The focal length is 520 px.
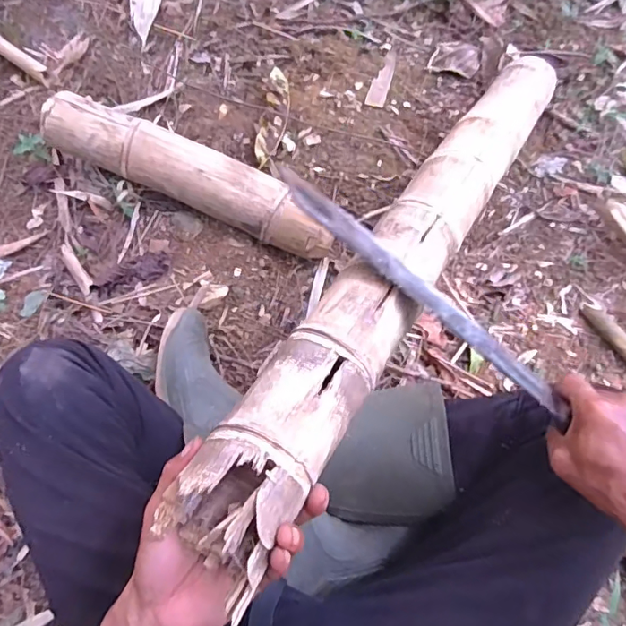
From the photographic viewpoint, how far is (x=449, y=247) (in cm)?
49.9

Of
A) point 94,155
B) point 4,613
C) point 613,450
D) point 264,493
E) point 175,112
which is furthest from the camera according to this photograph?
point 175,112

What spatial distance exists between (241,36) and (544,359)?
2.320ft

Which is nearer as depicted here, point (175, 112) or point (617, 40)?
point (175, 112)

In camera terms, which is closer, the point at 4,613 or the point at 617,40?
the point at 4,613

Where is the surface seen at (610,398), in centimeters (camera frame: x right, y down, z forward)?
(21.4, 6.1, 38.0)

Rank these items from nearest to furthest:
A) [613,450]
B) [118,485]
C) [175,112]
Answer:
[613,450]
[118,485]
[175,112]

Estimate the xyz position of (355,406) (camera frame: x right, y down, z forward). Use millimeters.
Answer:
(31, 69, 385)

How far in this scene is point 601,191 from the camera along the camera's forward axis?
32.15 inches

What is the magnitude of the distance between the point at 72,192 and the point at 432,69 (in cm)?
60.8

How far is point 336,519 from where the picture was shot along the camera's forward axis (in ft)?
1.820

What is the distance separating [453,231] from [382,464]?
0.244 m

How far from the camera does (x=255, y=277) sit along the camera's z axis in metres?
0.740

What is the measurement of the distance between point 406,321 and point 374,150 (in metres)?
0.440

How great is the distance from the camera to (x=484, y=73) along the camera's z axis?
2.796 feet

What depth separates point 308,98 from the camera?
80.5 centimetres

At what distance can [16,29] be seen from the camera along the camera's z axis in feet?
2.901

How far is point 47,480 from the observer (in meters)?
0.433

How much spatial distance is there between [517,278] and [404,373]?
0.230 metres

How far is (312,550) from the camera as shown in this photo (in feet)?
1.761

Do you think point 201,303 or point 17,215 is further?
point 17,215

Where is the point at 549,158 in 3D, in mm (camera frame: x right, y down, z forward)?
(375, -246, 830)

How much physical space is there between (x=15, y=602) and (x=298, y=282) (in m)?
0.537
